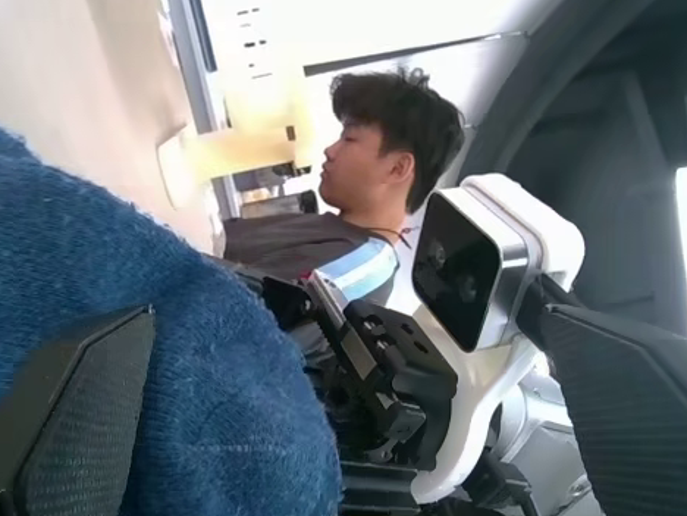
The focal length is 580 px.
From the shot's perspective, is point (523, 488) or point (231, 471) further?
point (523, 488)

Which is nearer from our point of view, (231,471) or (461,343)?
(231,471)

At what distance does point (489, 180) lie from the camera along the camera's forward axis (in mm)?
182

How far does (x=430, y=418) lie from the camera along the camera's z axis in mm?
176

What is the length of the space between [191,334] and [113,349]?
0.03 metres

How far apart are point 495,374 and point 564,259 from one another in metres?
0.04

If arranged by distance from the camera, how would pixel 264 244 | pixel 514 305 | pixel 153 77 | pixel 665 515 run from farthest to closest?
pixel 264 244 → pixel 153 77 → pixel 514 305 → pixel 665 515

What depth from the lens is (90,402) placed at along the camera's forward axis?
71 millimetres

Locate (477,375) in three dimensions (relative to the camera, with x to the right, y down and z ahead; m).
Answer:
(0.041, 0.036, 0.178)

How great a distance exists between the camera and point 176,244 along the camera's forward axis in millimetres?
112

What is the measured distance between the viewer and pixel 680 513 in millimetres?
66

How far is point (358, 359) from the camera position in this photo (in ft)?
0.59

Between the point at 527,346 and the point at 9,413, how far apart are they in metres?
0.14

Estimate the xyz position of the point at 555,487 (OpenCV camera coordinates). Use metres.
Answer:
(0.084, 0.092, 0.232)

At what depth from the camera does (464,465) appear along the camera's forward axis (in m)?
0.18

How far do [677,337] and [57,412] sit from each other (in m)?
0.08

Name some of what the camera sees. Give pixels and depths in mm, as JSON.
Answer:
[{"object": "sock", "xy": [229, 434], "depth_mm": 105}, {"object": "person", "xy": [391, 163], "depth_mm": 949}]

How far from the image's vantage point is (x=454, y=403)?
18.1 cm
